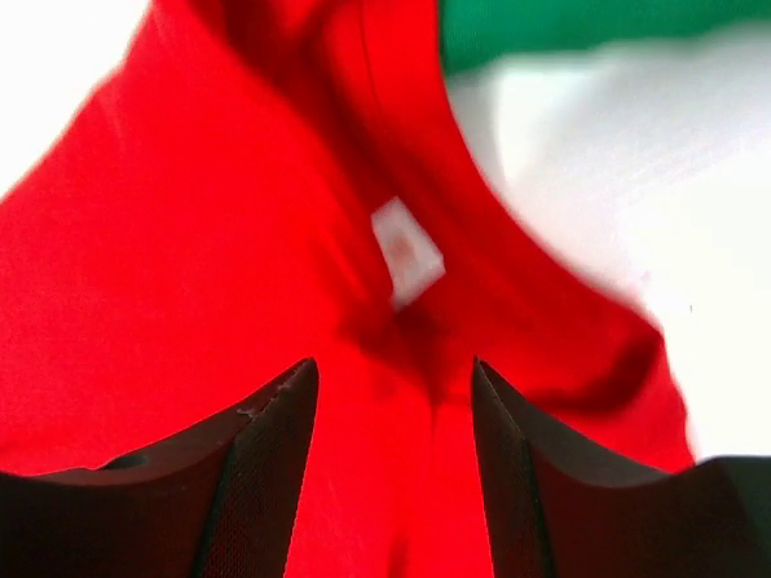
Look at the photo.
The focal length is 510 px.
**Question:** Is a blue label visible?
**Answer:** nope

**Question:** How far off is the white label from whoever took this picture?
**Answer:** approximately 16 centimetres

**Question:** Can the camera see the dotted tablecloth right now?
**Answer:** nope

